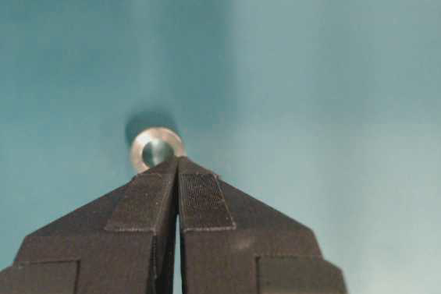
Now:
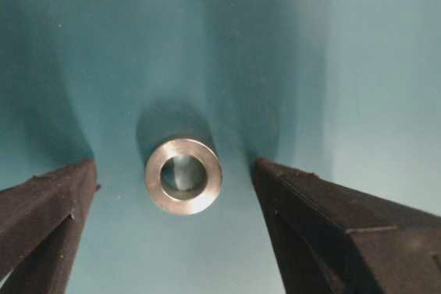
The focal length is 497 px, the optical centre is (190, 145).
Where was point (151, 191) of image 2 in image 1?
[138, 159]
